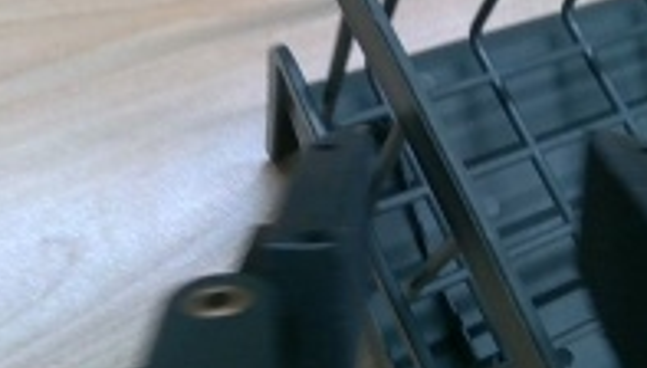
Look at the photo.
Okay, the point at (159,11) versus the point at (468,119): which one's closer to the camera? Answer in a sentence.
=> Of the two, the point at (159,11) and the point at (468,119), the one nearest the camera is the point at (468,119).
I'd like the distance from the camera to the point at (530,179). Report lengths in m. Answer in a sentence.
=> From the viewpoint of this photo, the point at (530,179) is 0.176 metres away.
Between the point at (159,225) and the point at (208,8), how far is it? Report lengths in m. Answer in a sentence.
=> The straight-line distance between the point at (208,8) and the point at (159,225) is 0.068 metres.
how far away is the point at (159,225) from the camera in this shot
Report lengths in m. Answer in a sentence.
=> In camera coordinates, the point at (159,225) has a depth of 0.187 metres.
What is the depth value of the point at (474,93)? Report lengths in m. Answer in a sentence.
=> The z-distance from the camera to the point at (474,93) is 0.184 metres.
